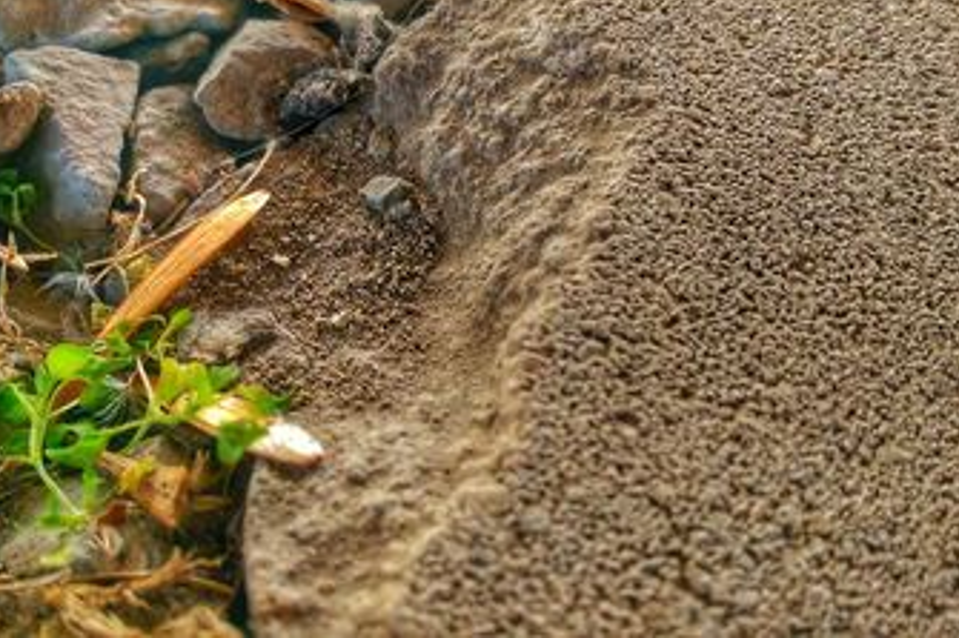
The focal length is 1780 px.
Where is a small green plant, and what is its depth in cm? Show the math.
Pixel: (118, 410)
Endpoints: (7, 439), (281, 399)
Span in the image = √((281 − 7)² + (439 − 399)²) = 277 px
Real span ≈ 6.8 cm
Distance from the camera = focal length × real span / span in the image = 1780 × 6.8 / 277 = 43.7 cm
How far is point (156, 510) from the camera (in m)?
0.411
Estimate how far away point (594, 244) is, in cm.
41.6
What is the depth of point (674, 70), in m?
0.451
